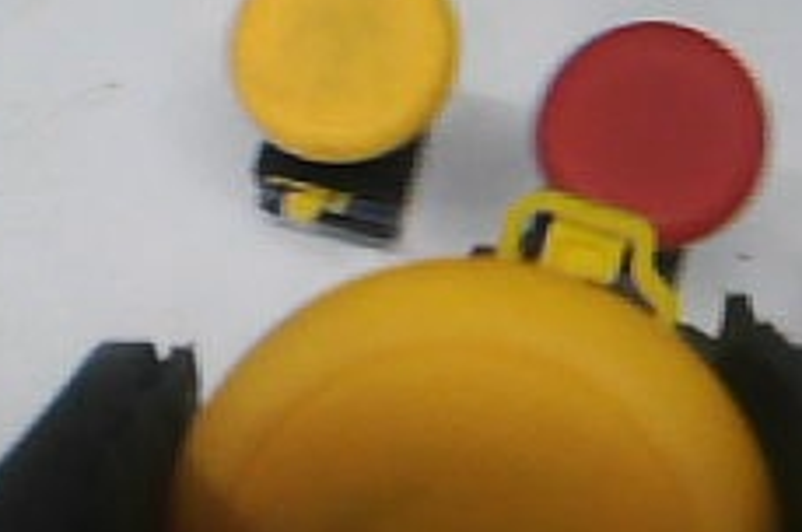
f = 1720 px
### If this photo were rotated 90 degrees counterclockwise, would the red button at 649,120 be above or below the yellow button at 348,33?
above

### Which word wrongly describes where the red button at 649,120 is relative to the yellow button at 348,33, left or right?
left

